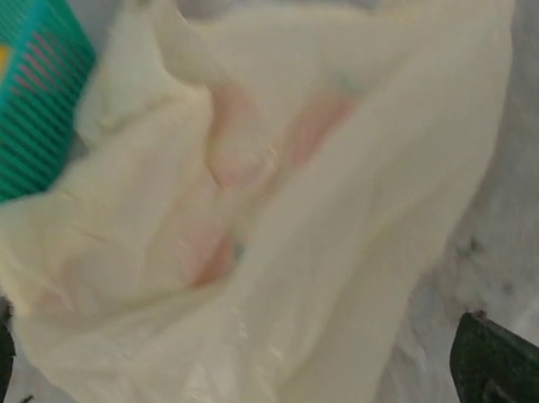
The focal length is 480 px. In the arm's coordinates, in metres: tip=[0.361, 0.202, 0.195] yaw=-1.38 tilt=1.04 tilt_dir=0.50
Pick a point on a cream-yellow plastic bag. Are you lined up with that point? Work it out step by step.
Cream-yellow plastic bag: at (292, 228)
Going straight down, the gripper lands at: (401, 394)
Offset right in the image ≈ -0.017 m
Offset up in the image ≈ 0.059 m
Image right, in the arm's axes = (cos(yaw), sin(yaw)) = (cos(-1.38), sin(-1.38)) = (0.190, -0.982)
Image up, in the arm's axes = (-sin(yaw), cos(yaw)) = (0.982, 0.190)
Move = offset right × image right + offset up × image up = -0.017 × (0.190, -0.982) + 0.059 × (0.982, 0.190) = (0.055, 0.028) m
Goal = tip + move = (0.361, 0.202) + (0.055, 0.028) = (0.416, 0.230) m
Distance to move = √(0.055² + 0.028²) = 0.062 m
Lined up (within 0.02 m)? 0.062 ≥ 0.02, so no
